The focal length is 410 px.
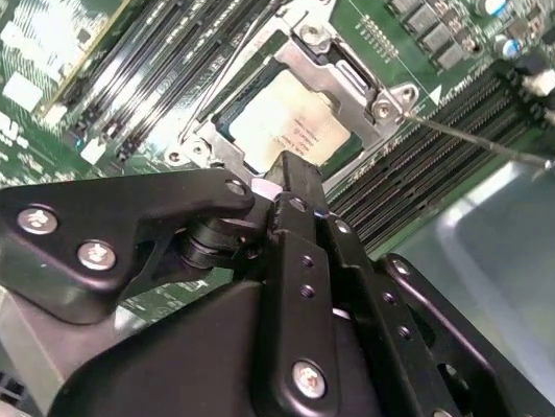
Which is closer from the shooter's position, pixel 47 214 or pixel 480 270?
pixel 47 214

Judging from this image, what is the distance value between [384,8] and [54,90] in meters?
0.145

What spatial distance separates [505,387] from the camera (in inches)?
3.53

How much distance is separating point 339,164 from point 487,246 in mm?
78

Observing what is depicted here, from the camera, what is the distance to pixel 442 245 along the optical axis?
211 mm

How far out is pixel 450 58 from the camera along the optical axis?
0.571ft

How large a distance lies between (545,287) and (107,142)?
0.621ft

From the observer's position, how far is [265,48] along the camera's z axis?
0.172 metres

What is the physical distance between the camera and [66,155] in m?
0.193

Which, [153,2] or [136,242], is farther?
[153,2]

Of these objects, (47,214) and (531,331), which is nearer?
(47,214)

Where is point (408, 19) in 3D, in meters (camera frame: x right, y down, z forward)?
(0.053, -0.076, 0.166)

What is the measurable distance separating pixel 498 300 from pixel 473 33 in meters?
0.113

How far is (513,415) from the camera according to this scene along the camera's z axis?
0.083 metres

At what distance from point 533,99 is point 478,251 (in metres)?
0.071

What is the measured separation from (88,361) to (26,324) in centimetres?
1.3

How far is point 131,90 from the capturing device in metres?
0.177

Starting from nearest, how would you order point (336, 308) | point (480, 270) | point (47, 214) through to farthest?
point (47, 214) → point (336, 308) → point (480, 270)

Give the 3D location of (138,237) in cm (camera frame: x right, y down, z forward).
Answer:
(-2.8, 0.6, 8.3)

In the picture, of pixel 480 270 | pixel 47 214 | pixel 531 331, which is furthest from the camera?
pixel 480 270

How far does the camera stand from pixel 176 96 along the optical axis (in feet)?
0.590

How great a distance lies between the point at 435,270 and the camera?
0.666 feet

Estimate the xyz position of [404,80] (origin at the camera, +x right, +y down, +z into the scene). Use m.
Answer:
(0.057, -0.057, 0.184)
